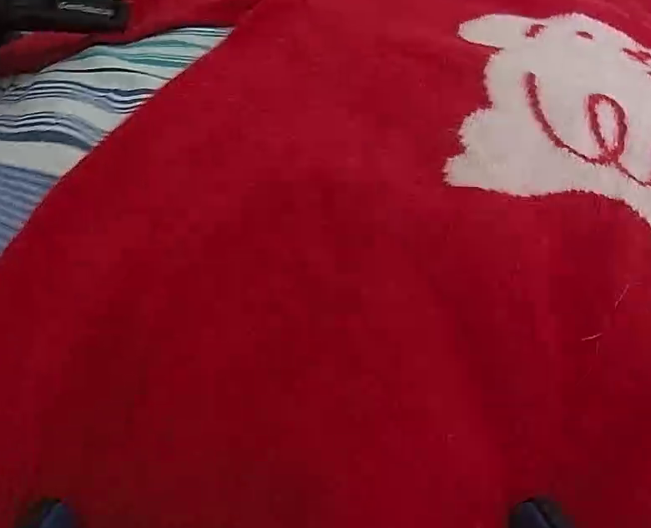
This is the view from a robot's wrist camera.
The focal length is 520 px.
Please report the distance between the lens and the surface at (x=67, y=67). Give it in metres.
Approximately 0.238 metres.
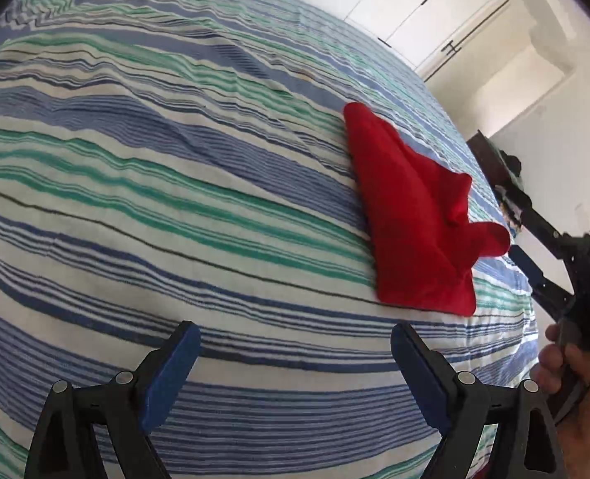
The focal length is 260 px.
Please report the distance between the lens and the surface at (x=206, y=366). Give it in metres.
Approximately 0.111 metres.
